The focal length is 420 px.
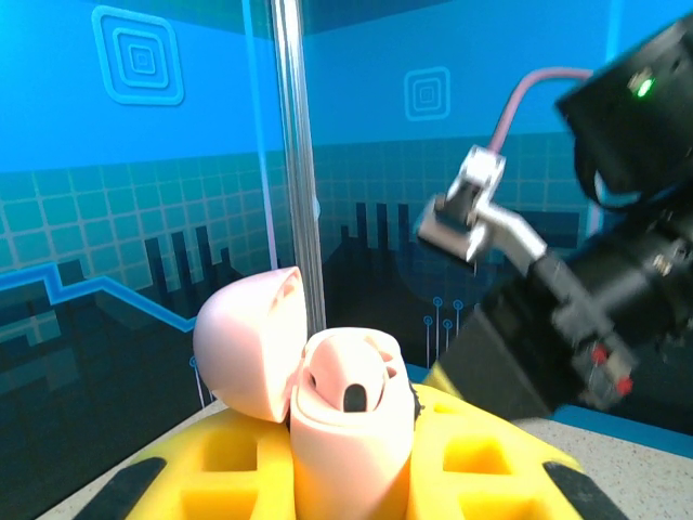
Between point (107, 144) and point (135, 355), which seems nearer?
point (107, 144)

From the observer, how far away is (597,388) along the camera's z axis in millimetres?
172

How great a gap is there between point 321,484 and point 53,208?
0.56 meters

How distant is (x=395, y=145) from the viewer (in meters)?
0.71

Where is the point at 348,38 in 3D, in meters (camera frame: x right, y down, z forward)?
(0.003, -0.371, 0.704)

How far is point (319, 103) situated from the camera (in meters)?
0.77

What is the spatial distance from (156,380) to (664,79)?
2.175ft

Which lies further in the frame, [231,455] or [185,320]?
[185,320]

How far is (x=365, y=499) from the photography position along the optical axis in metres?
0.06

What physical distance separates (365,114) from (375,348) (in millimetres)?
696

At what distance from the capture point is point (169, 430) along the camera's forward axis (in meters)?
0.65

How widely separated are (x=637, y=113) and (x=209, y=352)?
203 millimetres

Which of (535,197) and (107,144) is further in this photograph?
(535,197)

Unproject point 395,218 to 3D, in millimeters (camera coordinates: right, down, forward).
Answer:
(87, -72, 743)

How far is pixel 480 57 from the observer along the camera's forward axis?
599 millimetres

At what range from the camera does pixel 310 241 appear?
839 mm

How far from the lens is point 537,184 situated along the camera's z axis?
1.970 ft
